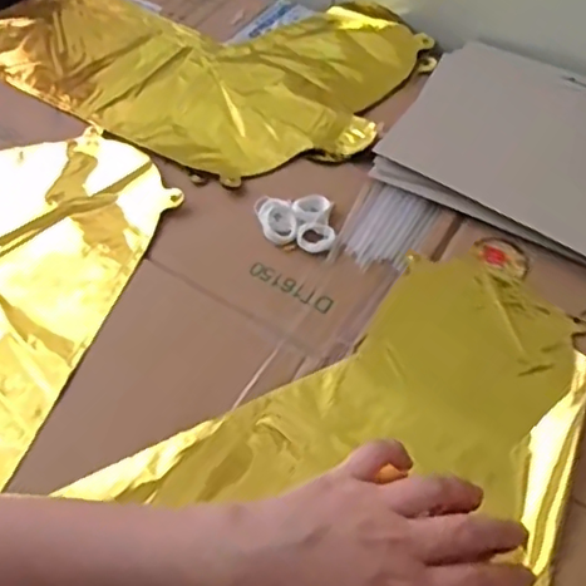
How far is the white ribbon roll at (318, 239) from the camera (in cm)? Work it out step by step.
Endpoints: (296, 238), (335, 238)
Physical size ≈ 2.8 cm
Size in the image = 335 − 296 = 39 px
Focal length ≈ 720 px
Depth = focal length × physical size / size in the image = 720 × 2.8 / 39 = 51.7 cm
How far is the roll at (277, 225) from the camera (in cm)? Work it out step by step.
Endpoints: (277, 198), (277, 245)
Physical size ≈ 3.4 cm
Size in the image = 245 − 198 = 47 px
Depth = focal length × physical size / size in the image = 720 × 3.4 / 47 = 52.1 cm
